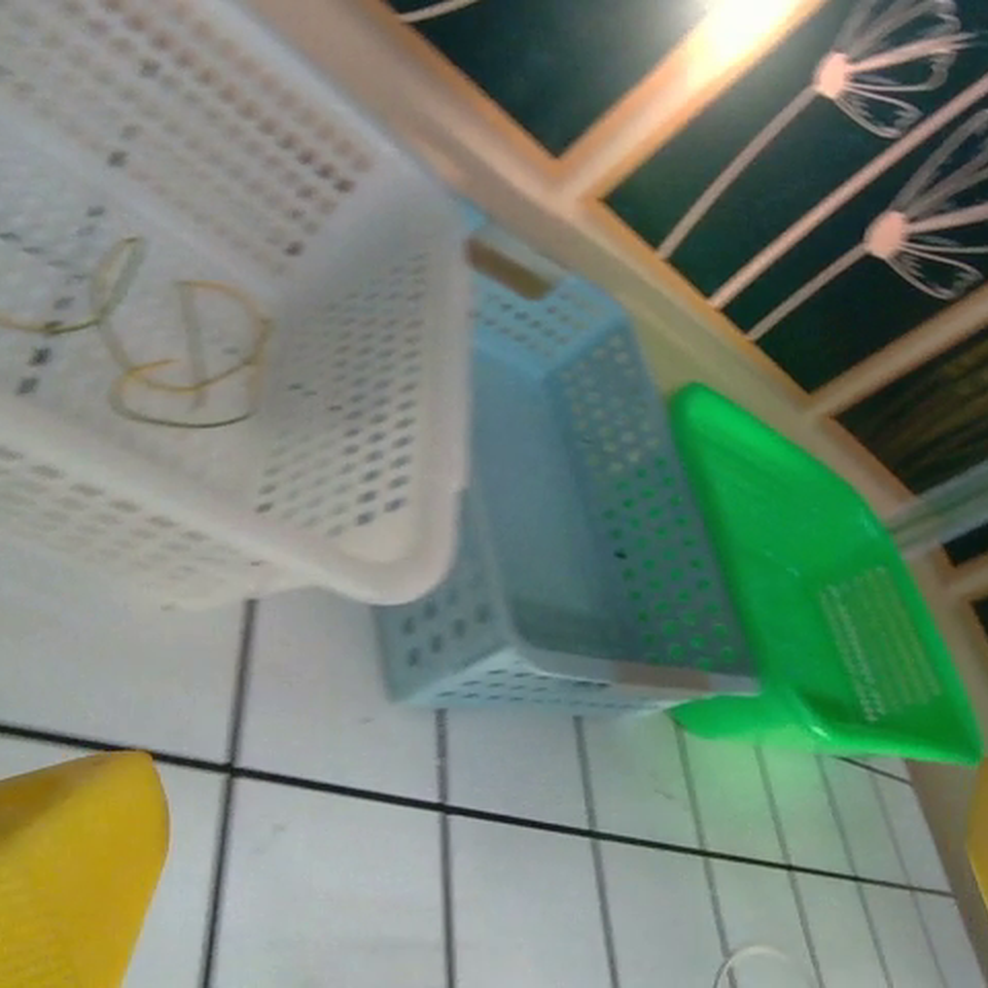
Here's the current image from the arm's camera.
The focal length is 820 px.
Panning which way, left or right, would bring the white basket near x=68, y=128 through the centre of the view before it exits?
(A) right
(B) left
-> (B) left
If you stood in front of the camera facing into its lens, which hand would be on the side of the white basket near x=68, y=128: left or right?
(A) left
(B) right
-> (B) right
